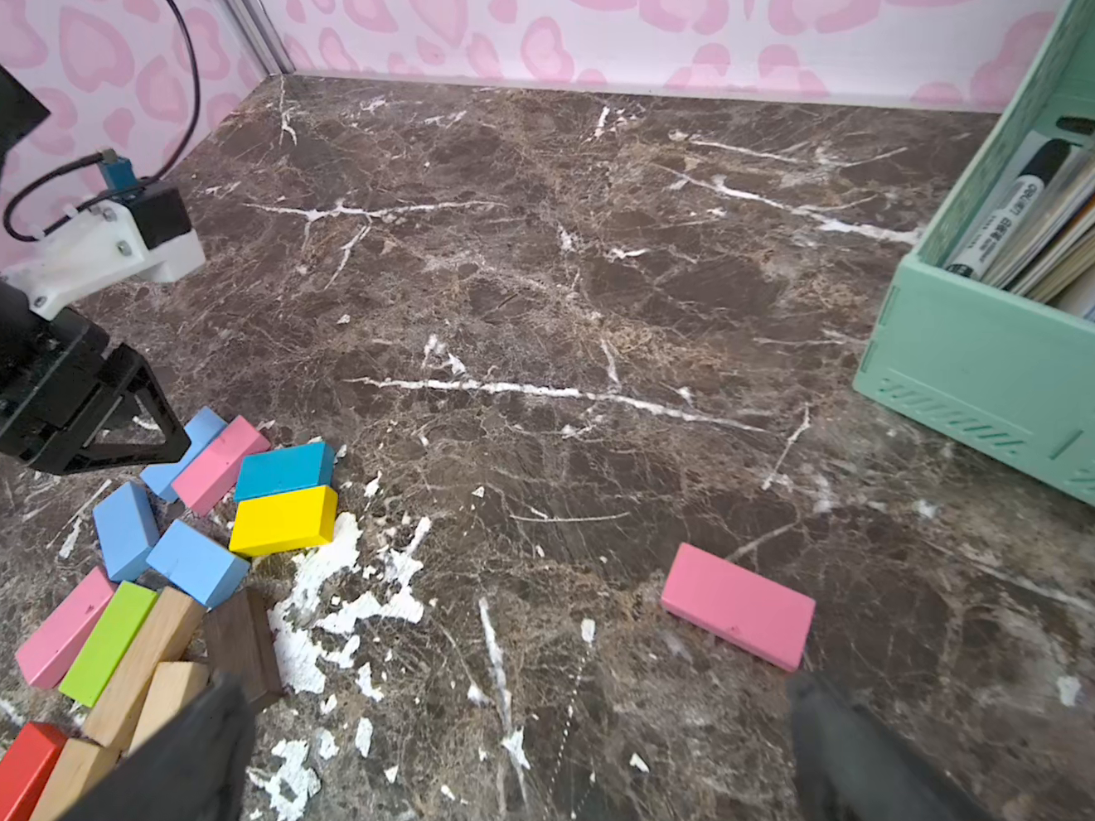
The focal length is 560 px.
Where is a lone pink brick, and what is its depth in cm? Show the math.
Location: (739, 604)
Endpoints: (724, 639), (754, 573)
Span in pixels = √((754 - 724)² + (639 - 573)²) = 72 px
Actual span ≈ 3.0 cm
Distance = focal length × actual span / span in pixels = 560 × 3.0 / 72 = 23.3 cm
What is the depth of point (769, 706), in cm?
24.0
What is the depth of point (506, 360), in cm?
37.7
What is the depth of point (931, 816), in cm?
6.5
